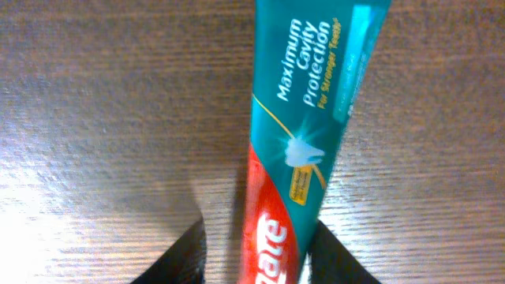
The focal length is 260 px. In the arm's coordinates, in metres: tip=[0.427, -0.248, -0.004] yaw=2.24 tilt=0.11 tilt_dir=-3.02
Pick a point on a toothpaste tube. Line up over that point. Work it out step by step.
Toothpaste tube: pixel (316, 34)
Where the gripper would land: (249, 235)
Gap right in the image ≈ 0.016 m
Gap up in the image ≈ 0.068 m
Image right, in the arm's axes = (cos(yaw), sin(yaw)) = (cos(2.24), sin(2.24)) = (-0.620, 0.784)
Image up, in the arm's axes = (-sin(yaw), cos(yaw)) = (-0.784, -0.620)
Move = gap right · image right + gap up · image up = 0.016 · (-0.620, 0.784) + 0.068 · (-0.784, -0.620) = (-0.063, -0.030) m
New position = tip + move = (0.427, -0.248) + (-0.063, -0.030) = (0.364, -0.278) m
Length of the move = √((-0.063)² + (-0.030)²) = 0.070 m
Lined up before the move (within 0.02 m)? 0.070 ≥ 0.02, so no
